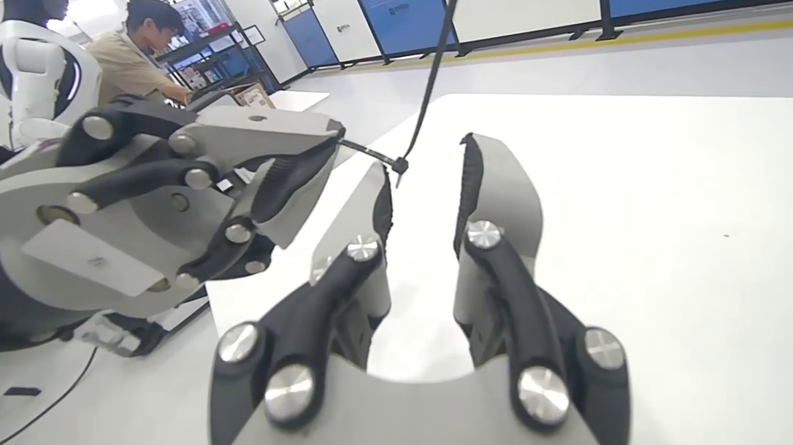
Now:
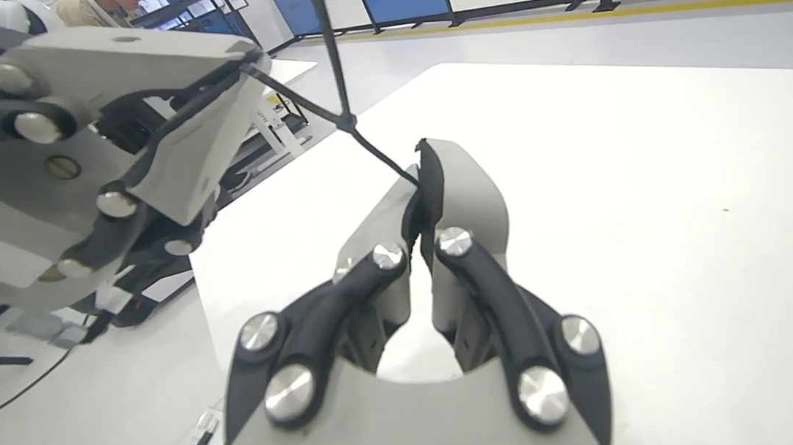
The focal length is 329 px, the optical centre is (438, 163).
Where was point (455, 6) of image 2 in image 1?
[461, 38]
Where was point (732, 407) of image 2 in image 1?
[737, 420]
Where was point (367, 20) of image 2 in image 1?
[377, 51]
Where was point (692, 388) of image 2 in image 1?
[699, 402]
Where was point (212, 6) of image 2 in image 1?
[232, 42]
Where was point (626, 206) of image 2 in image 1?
[630, 228]
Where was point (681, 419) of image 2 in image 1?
[690, 433]
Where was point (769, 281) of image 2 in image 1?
[770, 299]
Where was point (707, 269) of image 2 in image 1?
[710, 287]
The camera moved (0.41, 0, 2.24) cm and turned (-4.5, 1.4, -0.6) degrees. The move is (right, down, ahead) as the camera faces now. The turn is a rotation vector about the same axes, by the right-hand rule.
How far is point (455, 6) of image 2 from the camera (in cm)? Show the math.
Match in image 1: (461, 38)
Lens distortion: small
With the camera's turn undone = (461, 38) rotated by (4.5, -1.4, 0.6) degrees = (455, 8)
Disparity in y = 8 - 6 = 2 px, too small to triangulate
Depth by eye ≈ 259.6 cm
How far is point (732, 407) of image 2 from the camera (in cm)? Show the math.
Match in image 1: (737, 420)
Lens distortion: small
With the camera's turn undone = (737, 420) rotated by (4.5, -1.4, 0.6) degrees = (705, 379)
Disparity in y = 379 - 407 = -28 px
Pixels from centre = 379 - 163 = 216 px
Depth = (focal length × move down - pixels from centre × move ahead) / disparity = (329 × 0 - 216 × 2.24) / (-28) = (0 - 483.84) / (-28) = -483.84 / (-28) = 17.3 cm
